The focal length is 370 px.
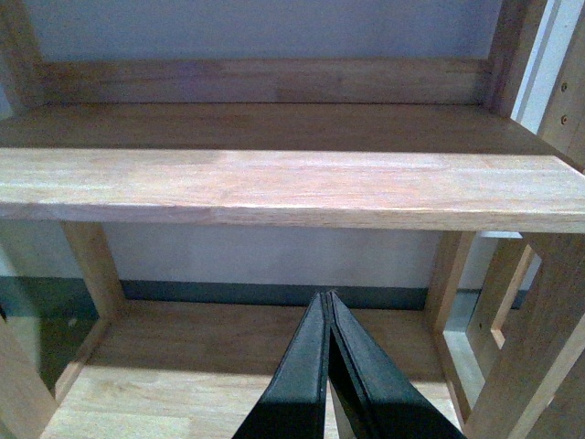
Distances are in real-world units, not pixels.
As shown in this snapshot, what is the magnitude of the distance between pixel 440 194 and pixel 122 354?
24.91 inches

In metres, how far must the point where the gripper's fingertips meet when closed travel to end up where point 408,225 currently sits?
0.19

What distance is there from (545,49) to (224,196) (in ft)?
1.49

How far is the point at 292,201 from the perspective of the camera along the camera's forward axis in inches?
10.91

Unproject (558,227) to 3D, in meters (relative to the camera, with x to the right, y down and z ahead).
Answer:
(0.196, 0.002, 0.265)

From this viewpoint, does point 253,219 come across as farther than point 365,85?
No

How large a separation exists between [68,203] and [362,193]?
232 millimetres

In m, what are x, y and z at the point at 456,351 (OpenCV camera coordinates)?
(0.307, 0.240, 0.678)

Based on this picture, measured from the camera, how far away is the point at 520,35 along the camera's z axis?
0.43m

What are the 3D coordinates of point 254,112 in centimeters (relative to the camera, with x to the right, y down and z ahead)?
(-5.0, -14.4, 47.3)

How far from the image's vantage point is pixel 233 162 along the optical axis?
0.34 m

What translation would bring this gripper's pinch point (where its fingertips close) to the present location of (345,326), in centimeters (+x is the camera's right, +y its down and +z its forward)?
(0.4, 0.1, -1.8)

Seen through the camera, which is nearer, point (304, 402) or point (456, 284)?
point (304, 402)

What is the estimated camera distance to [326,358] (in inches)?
3.03

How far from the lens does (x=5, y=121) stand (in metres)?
0.47

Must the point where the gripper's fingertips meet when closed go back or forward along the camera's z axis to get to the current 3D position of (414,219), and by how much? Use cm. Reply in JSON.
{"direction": "forward", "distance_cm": 16.8}

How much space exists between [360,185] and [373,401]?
0.25 meters

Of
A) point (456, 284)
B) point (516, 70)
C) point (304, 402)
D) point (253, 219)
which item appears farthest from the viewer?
point (456, 284)

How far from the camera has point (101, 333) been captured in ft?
2.31

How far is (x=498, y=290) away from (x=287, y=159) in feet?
1.60

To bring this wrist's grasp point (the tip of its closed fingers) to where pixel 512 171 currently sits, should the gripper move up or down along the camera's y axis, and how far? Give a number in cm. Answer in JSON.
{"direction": "up", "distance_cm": 6.9}

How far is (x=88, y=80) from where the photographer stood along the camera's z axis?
50.7 cm

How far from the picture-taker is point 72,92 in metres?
0.52

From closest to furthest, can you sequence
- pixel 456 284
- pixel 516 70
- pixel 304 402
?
pixel 304 402 < pixel 516 70 < pixel 456 284

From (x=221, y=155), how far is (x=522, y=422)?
16.88 inches

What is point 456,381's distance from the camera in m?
0.60

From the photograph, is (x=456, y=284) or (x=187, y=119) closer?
(x=187, y=119)
